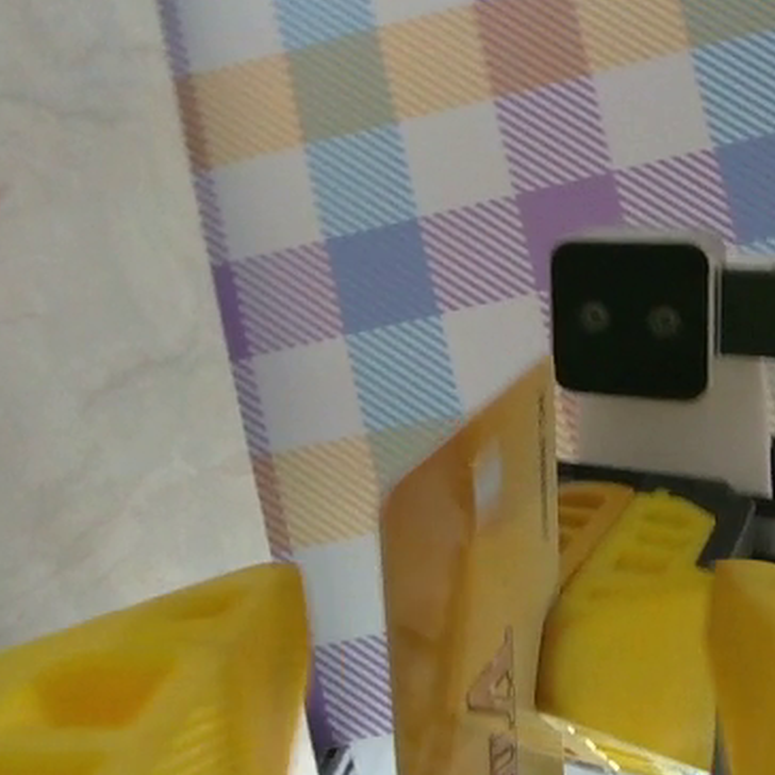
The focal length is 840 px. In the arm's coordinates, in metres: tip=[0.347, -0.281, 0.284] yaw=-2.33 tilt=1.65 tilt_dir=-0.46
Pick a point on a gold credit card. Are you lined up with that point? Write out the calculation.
Gold credit card: at (458, 586)
Where the gripper would land, going straight down: (420, 628)
Gap right in the picture ≈ -0.001 m
Gap up in the picture ≈ 0.008 m
Picture right, in the arm's axes = (cos(yaw), sin(yaw)) = (cos(-2.33), sin(-2.33)) = (-0.688, -0.725)
Picture up, in the arm's axes = (-sin(yaw), cos(yaw)) = (0.725, -0.688)
Move = gap right × picture right + gap up × picture up = -0.001 × (-0.688, -0.725) + 0.008 × (0.725, -0.688) = (0.006, -0.005) m
New position = tip + move = (0.347, -0.281) + (0.006, -0.005) = (0.353, -0.286) m
Distance to move = √(0.006² + (-0.005)²) = 0.008 m
Lined up (within 0.02 m)? 0.008 < 0.02, so yes
